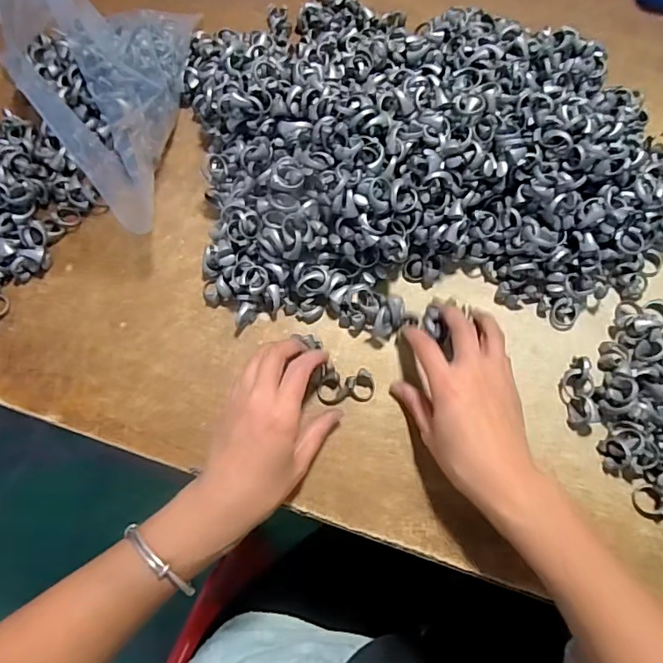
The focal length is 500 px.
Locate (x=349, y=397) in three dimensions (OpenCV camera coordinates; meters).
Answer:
(0.013, 0.052, 0.408)

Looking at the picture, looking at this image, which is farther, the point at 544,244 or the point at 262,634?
the point at 262,634

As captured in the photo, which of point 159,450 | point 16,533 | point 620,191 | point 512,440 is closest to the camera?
point 512,440

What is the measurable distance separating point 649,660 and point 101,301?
44.7 cm

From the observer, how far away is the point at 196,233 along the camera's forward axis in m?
0.445

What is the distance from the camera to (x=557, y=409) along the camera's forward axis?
41.6cm

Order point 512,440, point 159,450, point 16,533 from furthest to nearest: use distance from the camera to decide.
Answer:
point 16,533 > point 159,450 > point 512,440

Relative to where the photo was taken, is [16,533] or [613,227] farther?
[16,533]

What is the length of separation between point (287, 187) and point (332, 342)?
131 millimetres

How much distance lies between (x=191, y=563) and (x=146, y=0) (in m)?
0.561

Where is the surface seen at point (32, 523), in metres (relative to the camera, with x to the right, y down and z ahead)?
(-0.714, 0.456, 1.195)

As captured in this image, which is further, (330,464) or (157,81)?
(157,81)

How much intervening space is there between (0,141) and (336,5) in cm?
36.4

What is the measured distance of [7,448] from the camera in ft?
3.773

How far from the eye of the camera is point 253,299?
1.346 ft

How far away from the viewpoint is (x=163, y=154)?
46.9 cm

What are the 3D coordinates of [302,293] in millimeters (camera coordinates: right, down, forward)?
(-25, -32, 417)

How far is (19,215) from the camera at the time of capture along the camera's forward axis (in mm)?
418

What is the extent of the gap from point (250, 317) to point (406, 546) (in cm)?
21.2

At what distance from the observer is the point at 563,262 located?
428 millimetres

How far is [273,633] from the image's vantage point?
18.55 inches

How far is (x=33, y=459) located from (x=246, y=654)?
0.954m

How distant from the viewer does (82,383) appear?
0.402 m
